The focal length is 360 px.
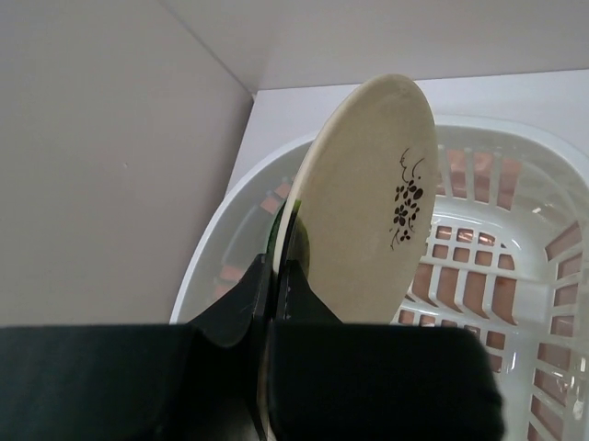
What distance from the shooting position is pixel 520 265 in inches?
14.28

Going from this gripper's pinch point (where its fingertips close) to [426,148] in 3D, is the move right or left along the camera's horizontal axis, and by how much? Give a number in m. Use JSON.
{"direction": "right", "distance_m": 0.081}

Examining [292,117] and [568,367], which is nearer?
[568,367]

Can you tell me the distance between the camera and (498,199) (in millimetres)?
352

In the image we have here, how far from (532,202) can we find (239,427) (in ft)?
1.055

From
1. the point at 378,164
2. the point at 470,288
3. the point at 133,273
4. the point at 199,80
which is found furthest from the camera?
the point at 199,80

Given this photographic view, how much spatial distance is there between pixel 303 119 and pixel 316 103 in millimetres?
32

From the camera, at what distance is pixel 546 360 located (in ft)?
0.937

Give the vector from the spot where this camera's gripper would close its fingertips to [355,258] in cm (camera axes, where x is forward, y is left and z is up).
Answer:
(5.1, -4.0, -0.3)

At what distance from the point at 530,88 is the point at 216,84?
1.407 ft

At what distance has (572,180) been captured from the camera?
23.5 centimetres

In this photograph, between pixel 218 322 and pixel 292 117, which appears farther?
pixel 292 117

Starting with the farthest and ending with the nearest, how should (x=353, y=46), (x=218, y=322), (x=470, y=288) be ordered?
(x=353, y=46), (x=470, y=288), (x=218, y=322)

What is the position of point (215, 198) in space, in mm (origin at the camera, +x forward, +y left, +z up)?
(600, 130, 41)

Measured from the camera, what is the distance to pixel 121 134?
44.5 centimetres

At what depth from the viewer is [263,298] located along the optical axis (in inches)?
3.86

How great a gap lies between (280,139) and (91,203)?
28.2 centimetres

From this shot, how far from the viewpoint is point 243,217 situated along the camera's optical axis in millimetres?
378

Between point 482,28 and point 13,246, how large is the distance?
538mm

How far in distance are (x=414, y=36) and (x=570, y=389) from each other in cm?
37.4

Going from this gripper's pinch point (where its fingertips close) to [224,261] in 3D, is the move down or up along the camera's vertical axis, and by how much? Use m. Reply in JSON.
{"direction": "down", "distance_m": 0.023}

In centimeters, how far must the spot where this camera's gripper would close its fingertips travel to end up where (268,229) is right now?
25.6

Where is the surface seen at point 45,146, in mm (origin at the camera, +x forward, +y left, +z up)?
(377, 262, 81)

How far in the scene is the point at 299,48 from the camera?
48.7cm

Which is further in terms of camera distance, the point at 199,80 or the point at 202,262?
the point at 199,80

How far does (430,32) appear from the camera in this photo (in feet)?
1.322

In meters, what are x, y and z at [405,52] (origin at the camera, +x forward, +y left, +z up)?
(0.443, -0.137, 0.211)
